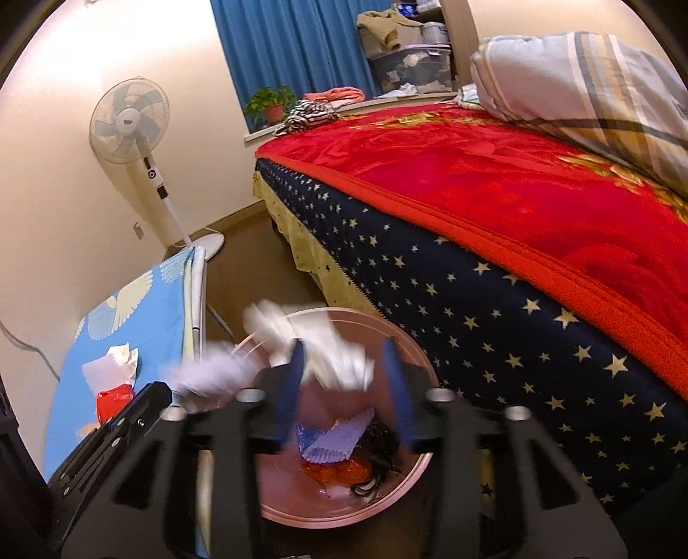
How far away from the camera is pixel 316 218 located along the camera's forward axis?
37.2cm

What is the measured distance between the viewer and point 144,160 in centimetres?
94.4

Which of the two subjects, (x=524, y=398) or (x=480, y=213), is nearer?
(x=524, y=398)

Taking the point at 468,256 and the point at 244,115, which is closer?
the point at 468,256

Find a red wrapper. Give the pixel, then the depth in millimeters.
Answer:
[340,471], 350 millimeters

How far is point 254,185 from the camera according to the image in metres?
1.13

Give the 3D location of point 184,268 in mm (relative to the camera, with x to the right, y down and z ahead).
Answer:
(-317, -27, 459)

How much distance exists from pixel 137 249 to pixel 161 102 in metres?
0.74

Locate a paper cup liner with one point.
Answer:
(333,439)

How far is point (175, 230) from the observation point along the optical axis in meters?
1.37

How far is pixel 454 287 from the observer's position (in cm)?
16.3

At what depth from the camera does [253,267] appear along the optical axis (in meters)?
1.14

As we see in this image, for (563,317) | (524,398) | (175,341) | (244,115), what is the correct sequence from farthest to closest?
(244,115), (175,341), (524,398), (563,317)

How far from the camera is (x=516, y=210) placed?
151mm

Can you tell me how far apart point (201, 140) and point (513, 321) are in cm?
163.9

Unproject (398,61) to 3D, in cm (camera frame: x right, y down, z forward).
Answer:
(44.6, -179.1, 155.1)

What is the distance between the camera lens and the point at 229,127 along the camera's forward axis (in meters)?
1.24

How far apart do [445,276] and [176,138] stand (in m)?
1.61

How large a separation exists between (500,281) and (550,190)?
0.11 m
